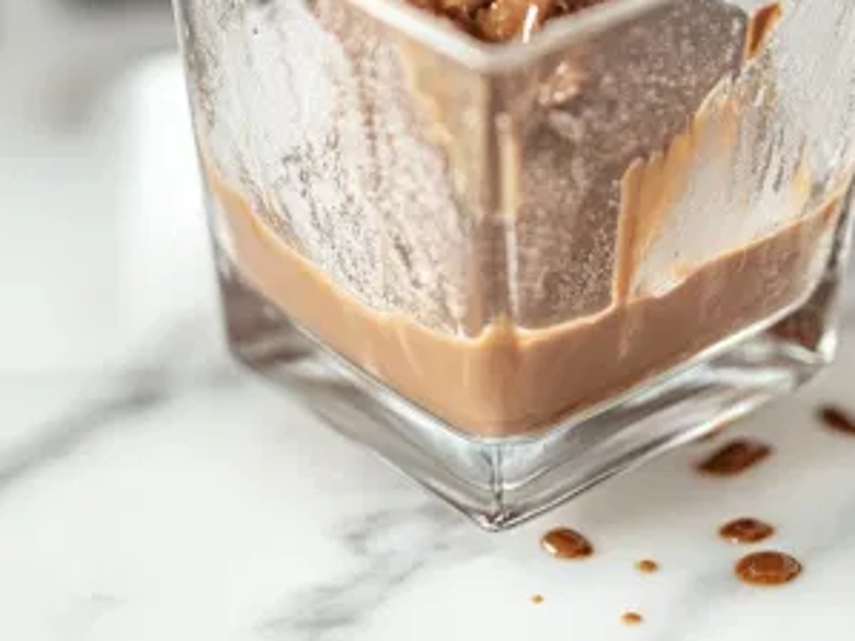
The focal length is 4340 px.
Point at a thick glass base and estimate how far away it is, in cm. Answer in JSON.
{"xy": [541, 456], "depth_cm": 60.3}
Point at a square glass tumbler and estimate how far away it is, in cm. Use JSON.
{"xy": [553, 150], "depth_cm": 57.3}
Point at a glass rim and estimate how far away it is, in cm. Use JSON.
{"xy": [584, 21], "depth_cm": 56.8}
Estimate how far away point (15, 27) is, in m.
0.731
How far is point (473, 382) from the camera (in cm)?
58.7
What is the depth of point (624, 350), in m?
0.599
